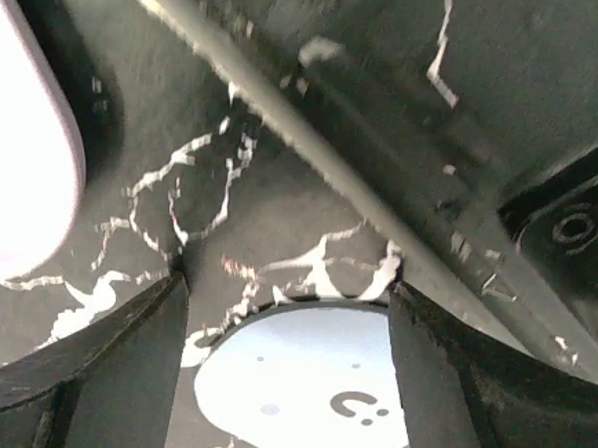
Prompt: What's the camera's distance to point column 330, row 330?
Response: 155 mm

Prompt: Compute the depth of point column 528, row 330 in camera coordinates.
Response: 167 mm

Prompt: What's the distance between point column 416, row 350 and the flat grey-blue coaster at column 309, row 388?
Response: 67 mm

Prompt: Kindly provide the distance between point column 307, row 105 and point column 528, row 330.
Response: 102 mm

Prompt: Estimate depth: the flat grey-blue coaster at column 309, row 388.
Response: 171 mm

Prompt: Depth-wise, how much farther is point column 336, row 327 than point column 307, row 105?
Response: 33 mm

Prompt: Camera-to-point column 591, row 185 range?
Response: 129 mm

